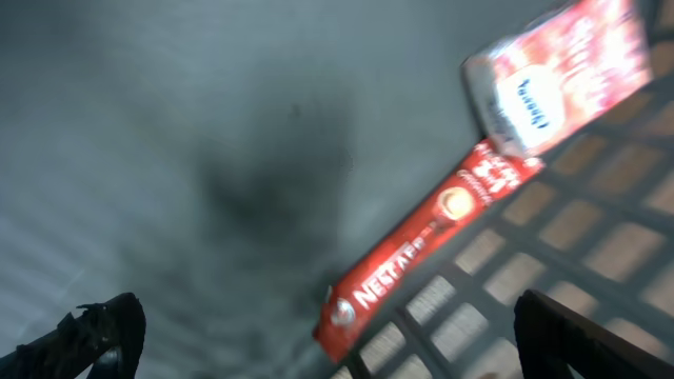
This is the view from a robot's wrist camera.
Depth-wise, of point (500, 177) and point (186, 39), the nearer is point (186, 39).
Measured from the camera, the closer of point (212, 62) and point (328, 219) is point (212, 62).
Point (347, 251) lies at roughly 0.179 m from the camera.
